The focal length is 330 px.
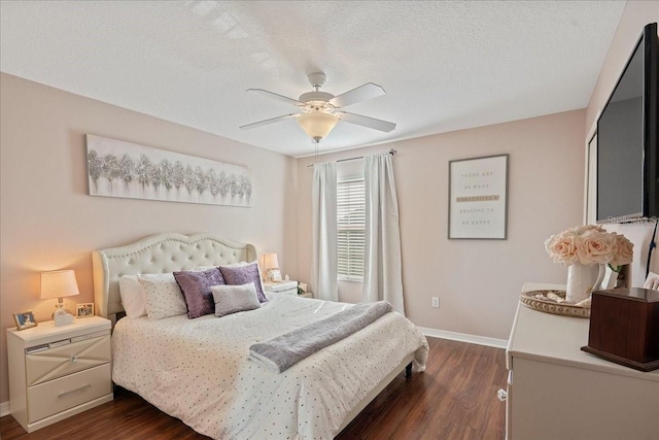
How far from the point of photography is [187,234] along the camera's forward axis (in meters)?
3.75

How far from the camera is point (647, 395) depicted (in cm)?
87

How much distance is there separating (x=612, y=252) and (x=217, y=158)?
3.91m

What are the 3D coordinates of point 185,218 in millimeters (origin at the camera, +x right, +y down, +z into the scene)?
(-1641, -12, 3750)

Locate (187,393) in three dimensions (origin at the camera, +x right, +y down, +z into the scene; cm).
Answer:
(-95, 116, 219)

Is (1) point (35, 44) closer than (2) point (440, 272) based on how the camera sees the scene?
Yes

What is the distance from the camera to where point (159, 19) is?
6.09 ft

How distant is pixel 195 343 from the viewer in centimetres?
229

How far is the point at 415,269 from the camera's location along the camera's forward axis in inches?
169

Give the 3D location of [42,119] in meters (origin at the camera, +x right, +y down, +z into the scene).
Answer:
(-2.34, -0.83, 2.68)

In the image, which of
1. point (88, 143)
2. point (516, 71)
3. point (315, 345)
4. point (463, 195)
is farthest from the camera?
point (463, 195)

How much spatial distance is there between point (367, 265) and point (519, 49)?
10.1ft

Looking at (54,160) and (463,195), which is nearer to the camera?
(54,160)

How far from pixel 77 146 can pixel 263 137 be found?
196cm

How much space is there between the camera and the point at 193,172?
3799 millimetres

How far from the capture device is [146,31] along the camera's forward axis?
197 centimetres

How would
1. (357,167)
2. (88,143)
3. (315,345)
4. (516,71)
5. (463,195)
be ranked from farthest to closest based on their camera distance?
(357,167)
(463,195)
(88,143)
(516,71)
(315,345)

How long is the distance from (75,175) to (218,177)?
148 centimetres

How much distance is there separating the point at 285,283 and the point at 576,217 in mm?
3371

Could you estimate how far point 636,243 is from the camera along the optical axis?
1.52 metres

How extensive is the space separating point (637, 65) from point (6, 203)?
3.79 meters

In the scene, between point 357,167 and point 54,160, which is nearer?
point 54,160

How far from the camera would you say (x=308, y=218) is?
5297 millimetres
